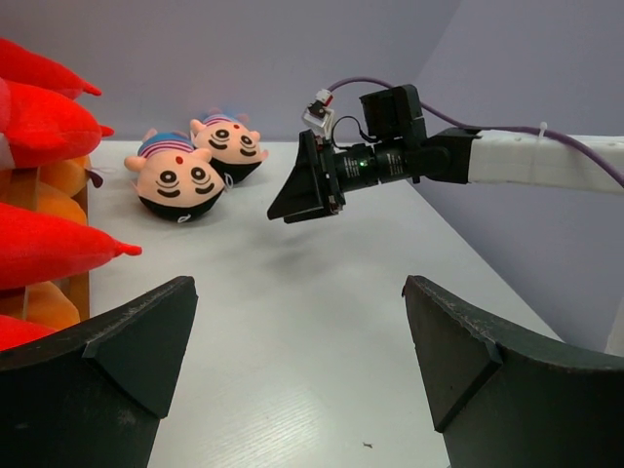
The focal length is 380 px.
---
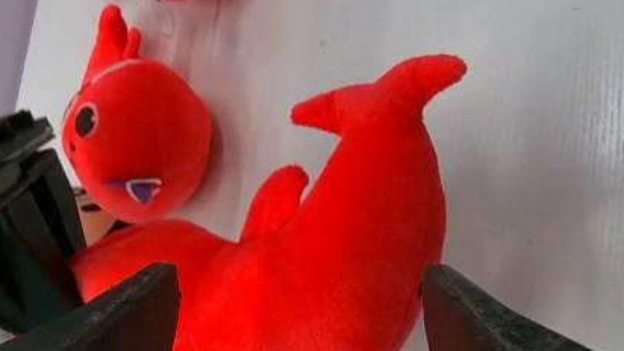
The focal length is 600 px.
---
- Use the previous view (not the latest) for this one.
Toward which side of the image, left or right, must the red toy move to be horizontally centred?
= right
